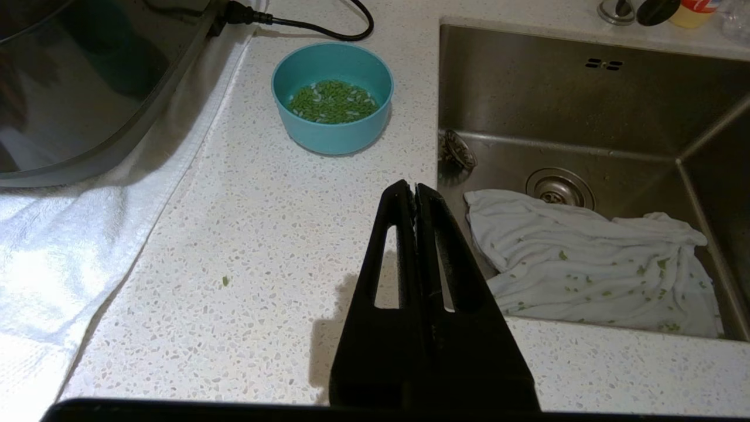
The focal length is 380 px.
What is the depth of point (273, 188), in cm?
32.9
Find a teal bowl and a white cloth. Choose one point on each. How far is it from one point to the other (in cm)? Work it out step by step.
Teal bowl: at (326, 60), depth ≈ 37.2 cm
White cloth: at (595, 270), depth ≈ 51.8 cm
Offset in the image plane ≈ 42.0 cm
Depth offset = 51.8 - 37.2 = 14.6 cm
Distance = sqrt(offset in the image plane^2 + depth offset^2) = sqrt(42.0^2 + 14.6^2) = 44.5 cm
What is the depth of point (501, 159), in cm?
60.9
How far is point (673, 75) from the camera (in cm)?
51.9
